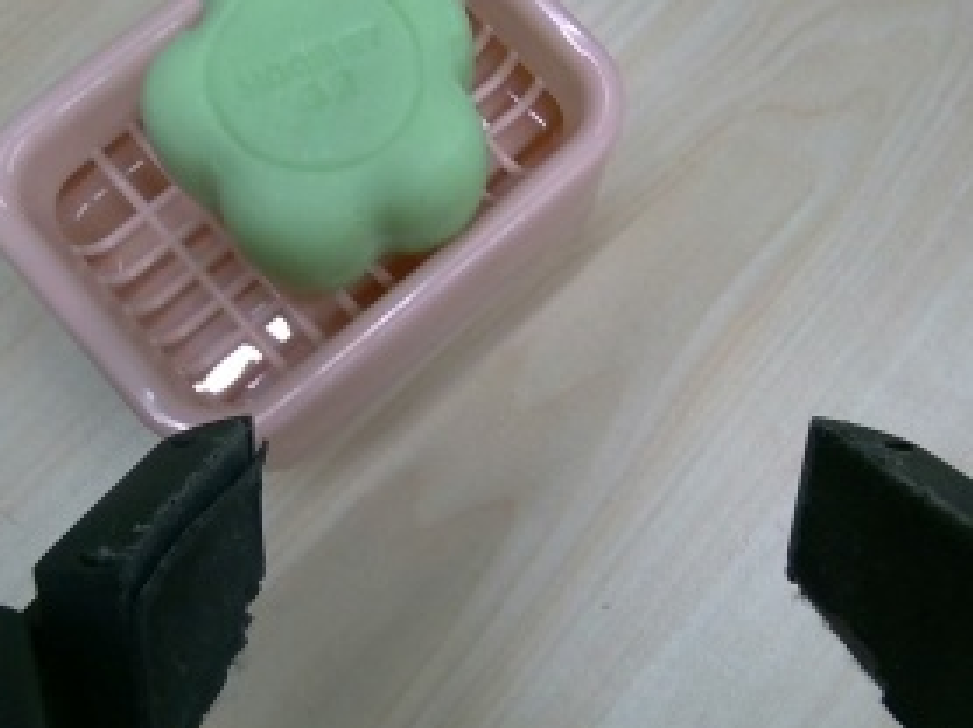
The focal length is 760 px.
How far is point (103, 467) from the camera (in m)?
0.174
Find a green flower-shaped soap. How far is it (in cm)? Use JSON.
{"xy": [320, 124], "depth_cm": 13.3}
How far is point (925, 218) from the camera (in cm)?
19.3
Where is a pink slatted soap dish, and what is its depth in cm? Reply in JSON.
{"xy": [54, 162], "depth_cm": 15.6}
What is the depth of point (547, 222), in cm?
16.2
